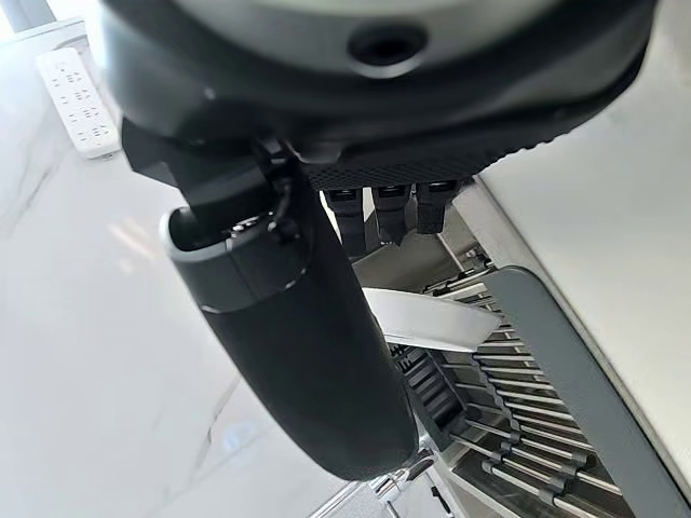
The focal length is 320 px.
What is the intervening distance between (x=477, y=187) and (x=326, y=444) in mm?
120

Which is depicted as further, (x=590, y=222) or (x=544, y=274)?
(x=544, y=274)

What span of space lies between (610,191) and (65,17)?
0.885 m

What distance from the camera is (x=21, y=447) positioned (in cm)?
42.8

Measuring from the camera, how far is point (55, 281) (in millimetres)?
483

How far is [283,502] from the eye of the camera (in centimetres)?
48.4

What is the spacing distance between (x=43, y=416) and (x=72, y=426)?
4.2 cm

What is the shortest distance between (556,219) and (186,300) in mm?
520

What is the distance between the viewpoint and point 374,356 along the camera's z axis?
0.064 m

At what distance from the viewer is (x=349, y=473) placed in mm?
71

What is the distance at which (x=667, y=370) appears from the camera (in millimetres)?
113

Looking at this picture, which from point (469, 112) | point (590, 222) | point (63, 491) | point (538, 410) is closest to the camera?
point (469, 112)

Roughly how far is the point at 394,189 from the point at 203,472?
525 millimetres

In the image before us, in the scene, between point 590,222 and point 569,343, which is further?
point 569,343

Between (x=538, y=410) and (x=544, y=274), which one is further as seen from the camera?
(x=538, y=410)

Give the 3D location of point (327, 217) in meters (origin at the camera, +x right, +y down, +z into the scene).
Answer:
(-0.004, -0.011, 0.062)

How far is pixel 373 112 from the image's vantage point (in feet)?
0.151

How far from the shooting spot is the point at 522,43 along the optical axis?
0.131ft

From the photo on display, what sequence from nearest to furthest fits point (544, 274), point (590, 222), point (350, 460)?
1. point (350, 460)
2. point (590, 222)
3. point (544, 274)

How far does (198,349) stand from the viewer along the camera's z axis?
0.503 metres

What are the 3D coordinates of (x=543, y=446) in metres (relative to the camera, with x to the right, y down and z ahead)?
(0.173, 0.153, 0.285)

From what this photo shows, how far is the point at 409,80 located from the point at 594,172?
8.9cm

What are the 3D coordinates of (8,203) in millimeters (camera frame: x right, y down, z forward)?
(-527, -108, 493)
